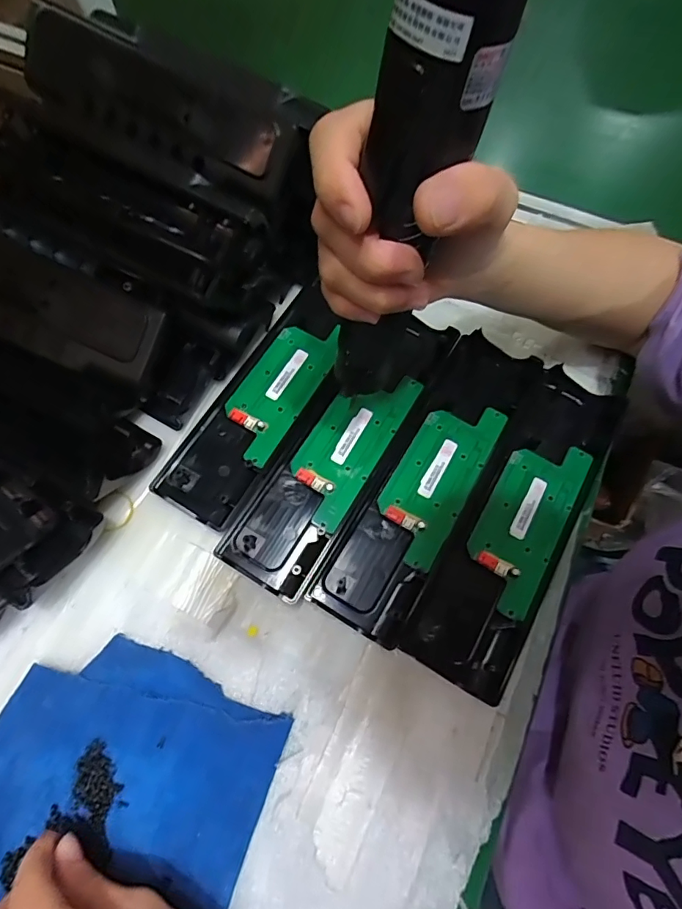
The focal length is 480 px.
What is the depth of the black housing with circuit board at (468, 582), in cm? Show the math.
Opposite edges: (580, 385), (446, 677)
True span ≈ 22.7 cm
Apparent span = √((580 - 446)² + (677 - 385)²) = 321 px
Depth = focal length × true span / apparent span = 480 × 22.7 / 321 = 33.9 cm
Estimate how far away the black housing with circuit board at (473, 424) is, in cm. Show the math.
Opposite edges: (495, 347), (348, 624)
True span ≈ 23.2 cm
Apparent span = √((495 - 348)² + (624 - 347)²) = 314 px
Depth = focal length × true span / apparent span = 480 × 23.2 / 314 = 35.5 cm
